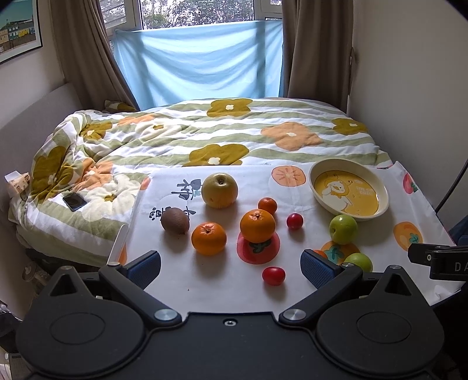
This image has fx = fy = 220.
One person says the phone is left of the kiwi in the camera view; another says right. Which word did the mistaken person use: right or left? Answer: right
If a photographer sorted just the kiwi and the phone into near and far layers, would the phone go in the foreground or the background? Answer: the background
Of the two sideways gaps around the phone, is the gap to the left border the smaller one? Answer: yes
